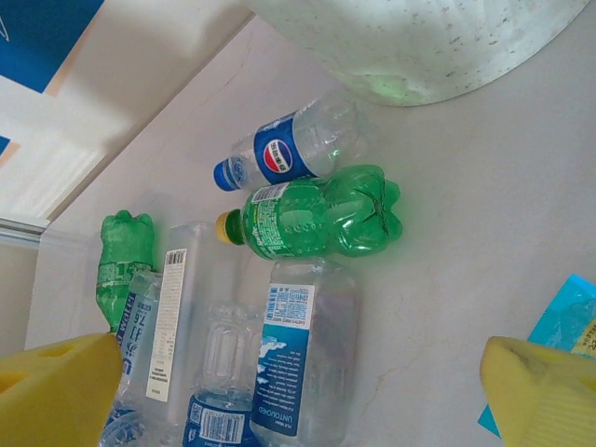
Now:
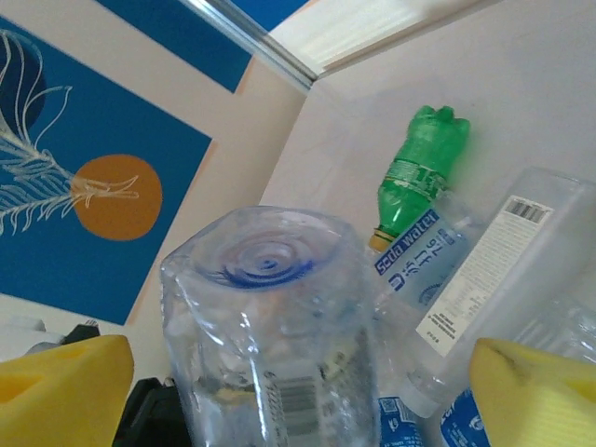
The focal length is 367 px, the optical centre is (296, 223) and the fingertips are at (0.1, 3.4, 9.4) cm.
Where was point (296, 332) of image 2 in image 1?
out of view
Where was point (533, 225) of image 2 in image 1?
[180, 265]
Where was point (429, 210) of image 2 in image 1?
[129, 293]
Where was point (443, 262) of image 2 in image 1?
[150, 327]
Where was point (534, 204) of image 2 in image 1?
[177, 251]
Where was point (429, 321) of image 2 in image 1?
[151, 380]
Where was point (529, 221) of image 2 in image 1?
[178, 264]
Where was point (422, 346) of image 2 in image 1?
[155, 405]
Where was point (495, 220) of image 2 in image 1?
[164, 274]
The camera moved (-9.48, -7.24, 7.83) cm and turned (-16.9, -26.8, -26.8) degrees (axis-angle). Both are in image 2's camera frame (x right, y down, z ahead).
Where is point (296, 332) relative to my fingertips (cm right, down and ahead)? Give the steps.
Same point in image 1: out of view, so can't triangulate
Depth by eye ≈ 8.9 cm
Right of the camera = (x − centre x) × depth / focal length = (296 − 296) × 8.9 / 367 = 0.0 cm
Down from the camera = (y − centre y) × depth / focal length = (332 − 223) × 8.9 / 367 = 2.6 cm
From the fingertips = (right, down, depth) − fingertips = (0.0, 2.6, 8.9) − (0.1, 3.4, 9.4) = (-0.1, -0.8, -0.5) cm
Between the fingers? yes
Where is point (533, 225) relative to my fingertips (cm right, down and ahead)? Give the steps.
Same point in image 1: (180, 265)
Lens distortion: small
Corrected for the turn = (180, 265) rotated by (16.9, 26.8, 26.8) degrees = (370, 142)
Shift in x = 370 − 533 = -163 px
Pixels from centre = 370 − 296 = 74 px
Depth = (focal length × move right − pixels from centre × move ahead) / shift = (367 × (-9.48) − 74 × 7.83) / (-163) = (-3479.16 − 579.42) / (-163) = -4058.58 / (-163) = 24.9 cm
Right of the camera ≈ 16.3 cm
Down from the camera ≈ 0.2 cm
From the fingertips = (right, down, depth) − fingertips = (16.3, 0.2, 24.9) − (0.1, 3.4, 9.4) = (16.2, -3.2, 15.5) cm
Between the fingers? no
